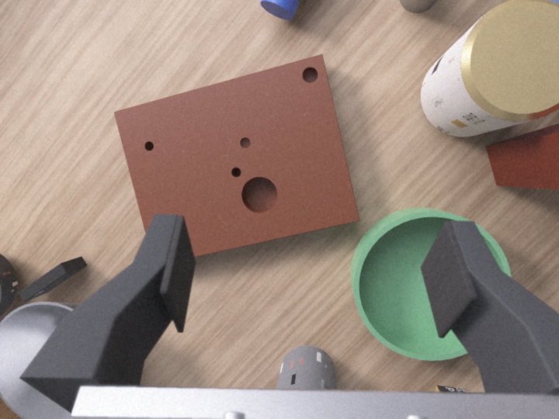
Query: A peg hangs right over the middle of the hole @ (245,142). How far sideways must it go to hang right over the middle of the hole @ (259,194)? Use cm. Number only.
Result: 4.7
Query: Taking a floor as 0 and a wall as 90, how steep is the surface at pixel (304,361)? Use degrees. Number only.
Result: 90
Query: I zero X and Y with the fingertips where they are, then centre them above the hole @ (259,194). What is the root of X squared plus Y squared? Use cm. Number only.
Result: 5.2
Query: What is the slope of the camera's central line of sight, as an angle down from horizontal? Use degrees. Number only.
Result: 82
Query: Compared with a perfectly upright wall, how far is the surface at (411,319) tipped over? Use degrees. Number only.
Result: 90
